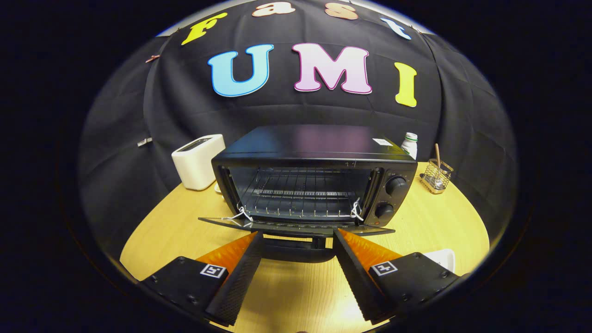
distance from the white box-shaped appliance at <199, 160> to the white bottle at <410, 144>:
62.7 cm
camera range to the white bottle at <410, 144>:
34.8 cm
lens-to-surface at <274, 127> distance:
35.8 cm
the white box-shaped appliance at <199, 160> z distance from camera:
38.8 cm
